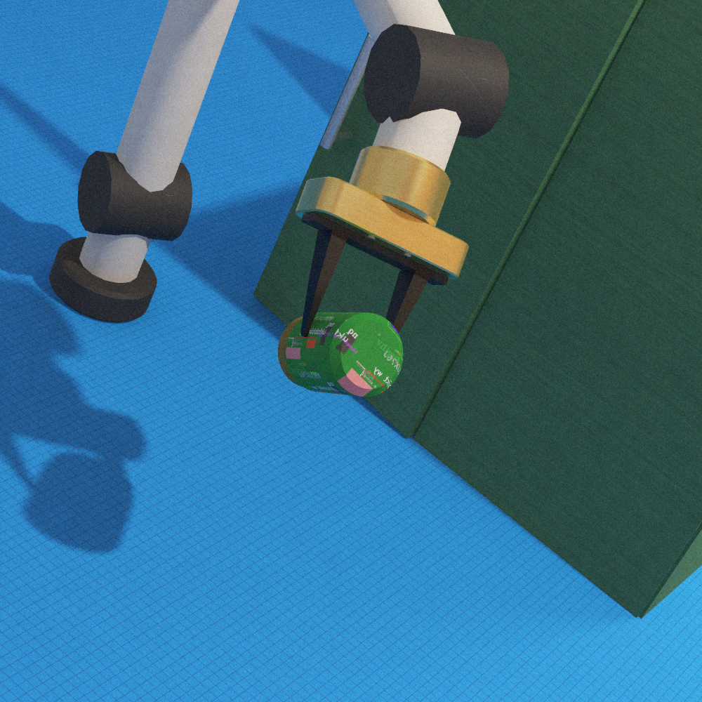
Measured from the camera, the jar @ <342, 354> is one hundred eighteen centimetres away.
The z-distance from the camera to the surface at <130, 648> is one hundred twenty-four centimetres.
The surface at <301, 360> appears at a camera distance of one hundred twenty-two centimetres.
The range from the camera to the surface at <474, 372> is one hundred fifty-six centimetres.
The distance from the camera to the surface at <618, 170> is one hundred forty-three centimetres.
